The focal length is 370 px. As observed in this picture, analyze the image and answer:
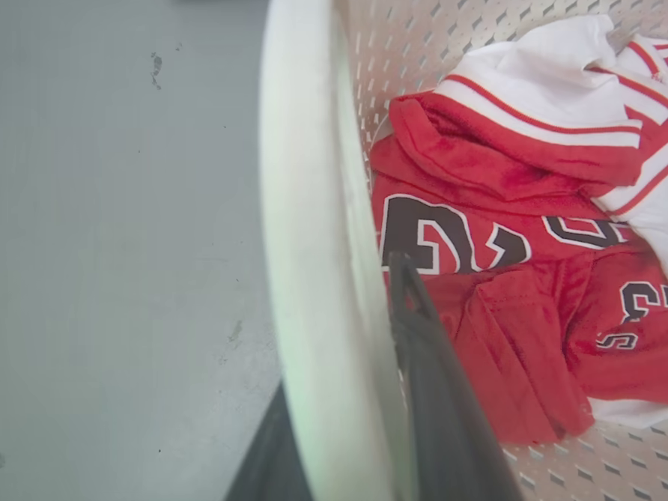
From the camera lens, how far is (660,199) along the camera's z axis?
17.0 cm

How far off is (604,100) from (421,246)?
12.3 cm

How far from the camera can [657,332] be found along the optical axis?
167mm

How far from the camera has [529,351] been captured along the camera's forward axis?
17.9cm

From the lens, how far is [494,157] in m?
0.18

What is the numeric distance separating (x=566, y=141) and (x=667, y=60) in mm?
77

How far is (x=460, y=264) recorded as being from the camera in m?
0.19

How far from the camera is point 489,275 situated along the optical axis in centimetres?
19.5

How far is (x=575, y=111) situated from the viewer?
0.577 ft

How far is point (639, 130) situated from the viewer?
0.17 meters

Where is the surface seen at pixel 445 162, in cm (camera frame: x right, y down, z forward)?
(5.9, -4.7, 19.0)

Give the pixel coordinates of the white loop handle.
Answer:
(303, 207)

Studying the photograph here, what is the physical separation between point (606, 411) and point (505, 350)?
2.53 inches

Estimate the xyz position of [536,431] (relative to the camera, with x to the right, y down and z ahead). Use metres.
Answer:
(0.098, 0.089, 0.169)

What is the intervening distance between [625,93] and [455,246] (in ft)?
0.40
